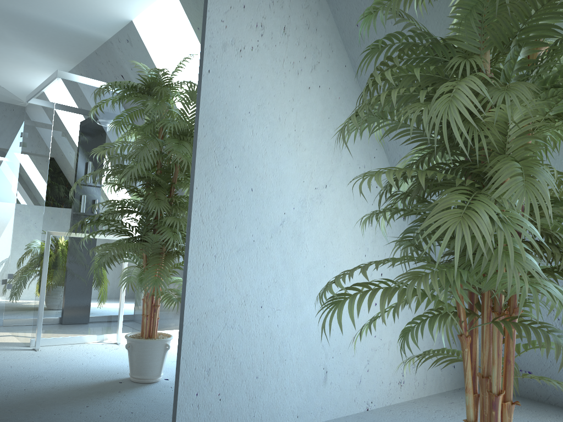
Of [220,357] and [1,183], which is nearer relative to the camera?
[1,183]

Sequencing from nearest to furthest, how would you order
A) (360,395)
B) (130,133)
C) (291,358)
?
1. (130,133)
2. (291,358)
3. (360,395)

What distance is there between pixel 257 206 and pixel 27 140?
942mm

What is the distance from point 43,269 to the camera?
5.28ft

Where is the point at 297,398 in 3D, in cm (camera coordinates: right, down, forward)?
(8, 88, 228)

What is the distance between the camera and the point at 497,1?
1.20 meters

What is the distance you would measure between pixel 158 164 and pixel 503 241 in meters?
1.32

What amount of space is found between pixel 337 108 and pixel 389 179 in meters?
1.43

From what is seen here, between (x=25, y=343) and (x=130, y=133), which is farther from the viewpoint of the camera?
(x=130, y=133)

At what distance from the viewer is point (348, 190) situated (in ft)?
8.35

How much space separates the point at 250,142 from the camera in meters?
2.15

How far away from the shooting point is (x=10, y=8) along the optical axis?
157 cm

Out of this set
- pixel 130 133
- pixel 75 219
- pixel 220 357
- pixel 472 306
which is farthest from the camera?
pixel 220 357

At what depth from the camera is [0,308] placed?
1528 mm

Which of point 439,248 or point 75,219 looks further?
point 439,248

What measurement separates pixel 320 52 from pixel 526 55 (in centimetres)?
125

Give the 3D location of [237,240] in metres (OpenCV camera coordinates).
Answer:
(-0.19, 0.13, 2.09)

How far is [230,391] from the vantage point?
6.71 feet

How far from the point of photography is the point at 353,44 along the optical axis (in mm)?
2505

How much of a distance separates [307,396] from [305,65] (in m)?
1.59

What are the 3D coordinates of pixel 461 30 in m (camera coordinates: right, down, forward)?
(0.50, -0.51, 1.37)

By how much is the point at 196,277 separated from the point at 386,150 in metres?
1.35

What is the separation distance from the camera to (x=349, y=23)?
2.46m
